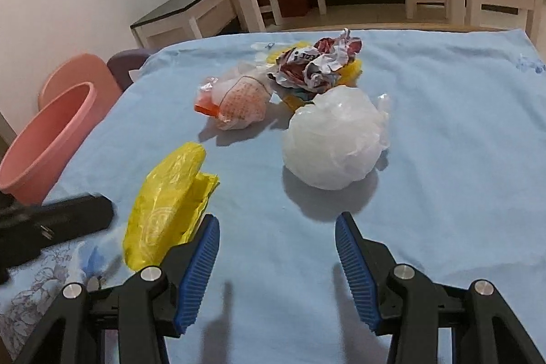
In the displayed image, does the pink bucket at column 62, row 114 lie down or up relative to the yellow bag at column 171, row 202? Format: JSON
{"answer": "up"}
To head to the pink bucket at column 62, row 114, should the cloth at column 487, row 184 move down or up in the image? Format: JSON
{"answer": "up"}
Does the white bag at column 335, row 139 come in narrower than 12 centimeters? Format: JSON
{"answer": true}
Toward which side of the frame must the pink bucket at column 62, row 114 be moved to get to the white bag at column 335, row 139? Say left or right. Format: JSON
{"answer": "right"}
Given the cloth at column 487, row 184, is the pink bucket at column 62, row 114 left or right of it in the image? Format: JSON
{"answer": "left"}
The yellow bag at column 171, row 202 is fixed in place; which horizontal direction should the pink bucket at column 62, row 114 be shifted to reach it? Format: JSON
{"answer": "right"}
To reach where the pink bucket at column 62, row 114 sits, must the yellow bag at column 171, row 202 move closer to the camera or farther from the camera? Format: JSON
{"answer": "farther"}
vertically in the picture, does the white bag at column 335, row 139 go down or up to reach the yellow bag at column 171, row 202? Format: JSON
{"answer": "down"}
